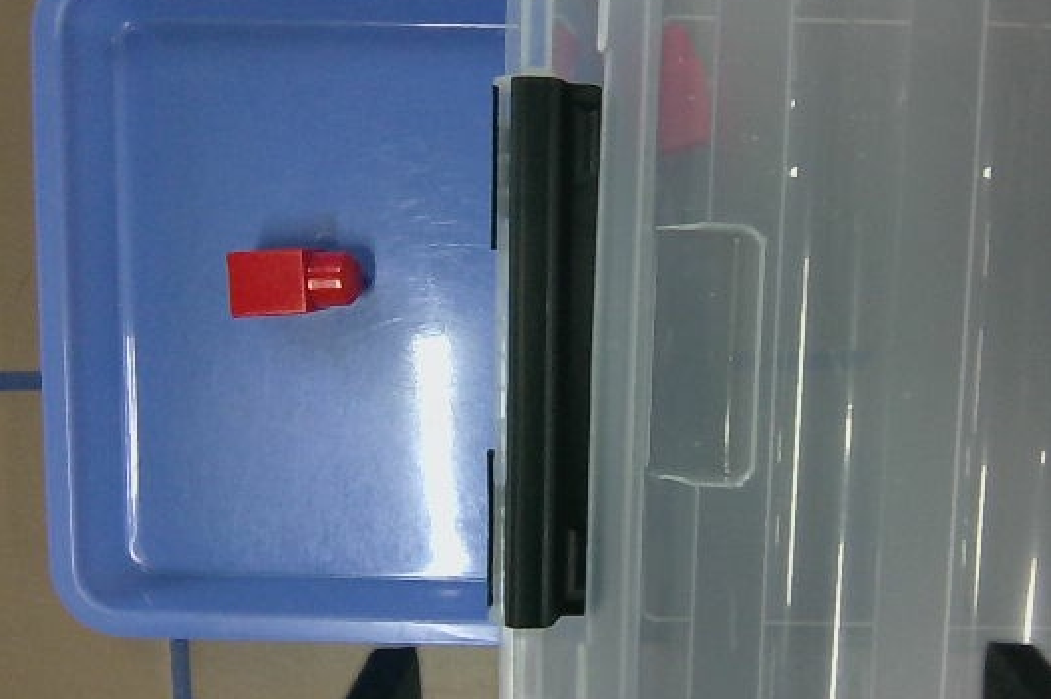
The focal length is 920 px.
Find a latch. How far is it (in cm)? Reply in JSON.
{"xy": [545, 348], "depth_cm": 29.8}
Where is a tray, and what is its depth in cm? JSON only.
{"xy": [255, 459], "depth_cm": 47.8}
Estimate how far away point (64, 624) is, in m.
0.489
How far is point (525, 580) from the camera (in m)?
0.302
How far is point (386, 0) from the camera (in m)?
0.445
